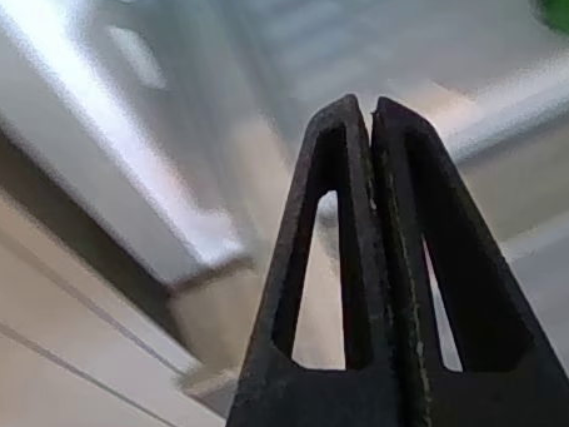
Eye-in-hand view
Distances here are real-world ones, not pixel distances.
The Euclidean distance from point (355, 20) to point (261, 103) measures 10.6 centimetres.
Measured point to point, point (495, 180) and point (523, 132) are 3.6 centimetres apart.
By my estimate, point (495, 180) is 52.5 centimetres from the camera.
